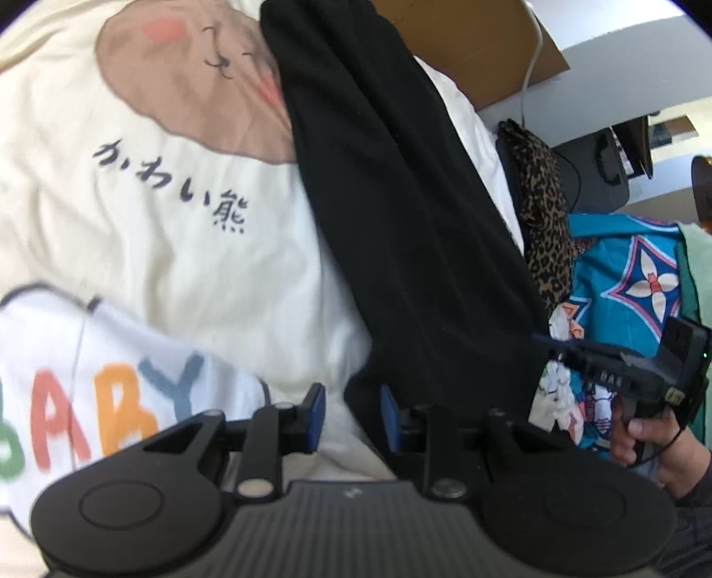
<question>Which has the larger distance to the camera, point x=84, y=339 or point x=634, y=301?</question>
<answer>point x=634, y=301</answer>
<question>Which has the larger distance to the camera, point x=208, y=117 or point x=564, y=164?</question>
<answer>point x=564, y=164</answer>
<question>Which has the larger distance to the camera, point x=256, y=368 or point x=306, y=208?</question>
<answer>point x=306, y=208</answer>
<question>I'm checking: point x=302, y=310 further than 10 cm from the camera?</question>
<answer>yes</answer>
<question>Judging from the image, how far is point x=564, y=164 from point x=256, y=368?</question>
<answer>about 132.9 cm</answer>
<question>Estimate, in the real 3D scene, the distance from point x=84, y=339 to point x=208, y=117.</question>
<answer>about 15.9 cm</answer>
